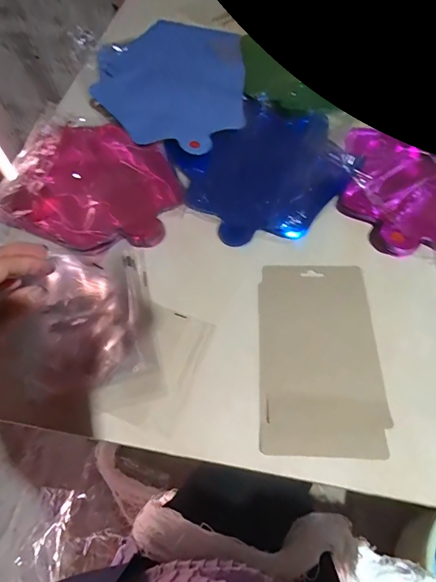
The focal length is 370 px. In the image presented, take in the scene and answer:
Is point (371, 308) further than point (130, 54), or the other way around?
point (130, 54)

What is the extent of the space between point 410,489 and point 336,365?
0.119 meters

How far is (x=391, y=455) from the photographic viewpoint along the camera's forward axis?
33.1 centimetres

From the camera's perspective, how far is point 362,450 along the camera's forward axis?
0.336m

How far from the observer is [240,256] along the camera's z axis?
1.460 feet

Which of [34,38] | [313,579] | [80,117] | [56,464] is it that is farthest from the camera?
[56,464]

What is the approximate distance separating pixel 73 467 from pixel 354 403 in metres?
0.973

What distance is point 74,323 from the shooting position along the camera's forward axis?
1.358 ft

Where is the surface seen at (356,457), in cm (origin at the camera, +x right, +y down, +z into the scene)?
(12.5, 15.0, 33.3)

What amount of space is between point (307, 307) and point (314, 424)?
4.83 inches

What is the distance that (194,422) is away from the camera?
35.0 centimetres

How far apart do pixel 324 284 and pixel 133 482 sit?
903 millimetres

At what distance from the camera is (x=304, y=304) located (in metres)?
0.410

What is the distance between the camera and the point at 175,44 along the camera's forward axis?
659 millimetres

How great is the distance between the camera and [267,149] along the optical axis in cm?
49.3

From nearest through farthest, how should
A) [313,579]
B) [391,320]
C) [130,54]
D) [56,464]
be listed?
[391,320] → [313,579] → [130,54] → [56,464]

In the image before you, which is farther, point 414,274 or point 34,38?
point 34,38

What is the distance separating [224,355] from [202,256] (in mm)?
128

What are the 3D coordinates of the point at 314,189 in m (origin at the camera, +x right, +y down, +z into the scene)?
(0.113, -0.119, 0.434)

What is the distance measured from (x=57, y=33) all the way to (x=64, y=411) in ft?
3.161

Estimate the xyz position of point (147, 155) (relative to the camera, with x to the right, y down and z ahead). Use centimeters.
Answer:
(-9.3, -18.0, 49.3)

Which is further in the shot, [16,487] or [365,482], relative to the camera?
[16,487]

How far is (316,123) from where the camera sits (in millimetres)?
553
